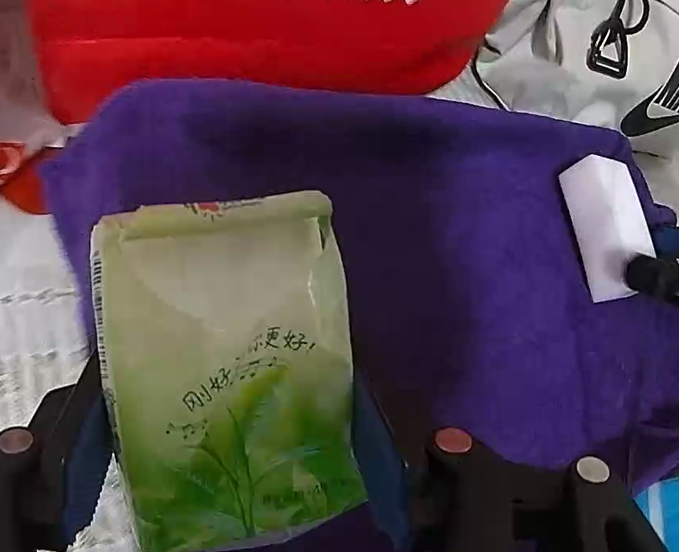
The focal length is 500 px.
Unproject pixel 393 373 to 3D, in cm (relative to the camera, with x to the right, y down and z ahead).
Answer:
(2.3, 4.0, 20.3)

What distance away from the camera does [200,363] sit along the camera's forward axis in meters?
0.093

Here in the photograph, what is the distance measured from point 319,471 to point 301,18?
16.6 cm

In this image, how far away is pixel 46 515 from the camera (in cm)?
6.1

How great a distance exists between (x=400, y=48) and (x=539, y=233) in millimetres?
129

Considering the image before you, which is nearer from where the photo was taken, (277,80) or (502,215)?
(277,80)

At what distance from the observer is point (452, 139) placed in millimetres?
245

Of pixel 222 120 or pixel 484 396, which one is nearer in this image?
pixel 222 120

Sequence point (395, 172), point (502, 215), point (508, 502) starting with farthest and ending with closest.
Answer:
point (502, 215)
point (395, 172)
point (508, 502)

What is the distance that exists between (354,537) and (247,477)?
0.307 feet

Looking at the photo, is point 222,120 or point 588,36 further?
point 588,36

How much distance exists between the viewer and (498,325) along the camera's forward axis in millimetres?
234

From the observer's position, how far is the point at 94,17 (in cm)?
14.6

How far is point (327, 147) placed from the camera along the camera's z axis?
215 mm

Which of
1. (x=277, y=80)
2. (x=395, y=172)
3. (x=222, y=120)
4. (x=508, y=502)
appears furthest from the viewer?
(x=395, y=172)

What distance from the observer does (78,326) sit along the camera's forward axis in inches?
6.59

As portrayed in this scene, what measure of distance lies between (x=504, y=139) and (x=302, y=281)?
20.3 cm

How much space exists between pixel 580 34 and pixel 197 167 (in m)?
0.242

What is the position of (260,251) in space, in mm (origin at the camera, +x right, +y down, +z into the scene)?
(-16, -5, 99)

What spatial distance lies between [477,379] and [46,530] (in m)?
0.191

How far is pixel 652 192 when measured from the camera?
36.0cm

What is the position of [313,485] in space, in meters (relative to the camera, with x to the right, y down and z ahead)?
(-0.004, 0.047, 0.103)

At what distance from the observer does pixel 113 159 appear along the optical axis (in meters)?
0.158
